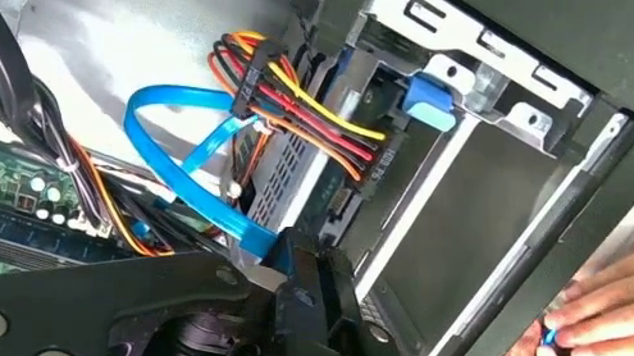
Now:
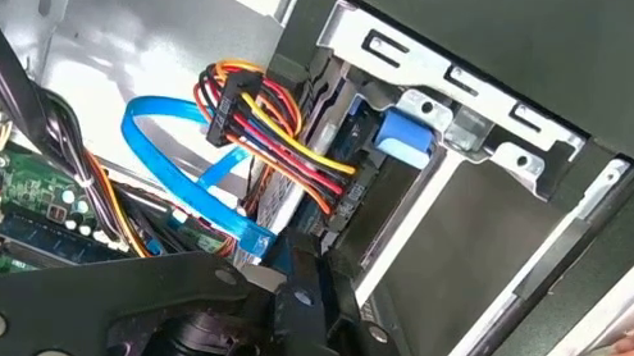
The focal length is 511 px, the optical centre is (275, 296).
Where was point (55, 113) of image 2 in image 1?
[38, 95]
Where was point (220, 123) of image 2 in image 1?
[247, 95]
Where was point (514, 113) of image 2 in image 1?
[535, 73]
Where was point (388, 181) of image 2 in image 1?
[410, 145]
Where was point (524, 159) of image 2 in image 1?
[534, 118]
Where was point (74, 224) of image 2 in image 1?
[46, 213]
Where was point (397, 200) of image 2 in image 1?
[417, 163]
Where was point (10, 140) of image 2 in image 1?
out of view
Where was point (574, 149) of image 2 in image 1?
[583, 105]
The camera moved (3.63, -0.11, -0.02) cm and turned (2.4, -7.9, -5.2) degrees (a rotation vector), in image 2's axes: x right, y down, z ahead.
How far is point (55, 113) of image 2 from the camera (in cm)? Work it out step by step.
In image 1: (38, 95)
Lens distortion: small
Without the rotation = (38, 95) rotated by (-2.4, 7.9, 5.2) degrees = (138, 112)
Shift in x = 138 - 55 = 83 px
Pixels from centre = 138 - 275 = -137 px
Depth = (focal length · move right - pixels from centre · move ahead) / shift = (511 · 3.63 - (-137) · (-0.02)) / 83 = (1854.93 - 2.74) / 83 = 1852.19 / 83 = 22.3 cm
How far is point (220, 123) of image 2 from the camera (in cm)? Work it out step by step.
In image 1: (247, 95)
Lens distortion: small
Without the rotation = (247, 95) rotated by (-2.4, 7.9, 5.2) degrees = (335, 120)
Shift in x = 335 - 220 = 115 px
Pixels from centre = 335 - 275 = 60 px
Depth = (focal length · move right - pixels from centre · move ahead) / shift = (511 · 3.63 - 60 · (-0.02)) / 115 = (1854.93 - (-1.2)) / 115 = 1856.13 / 115 = 16.1 cm
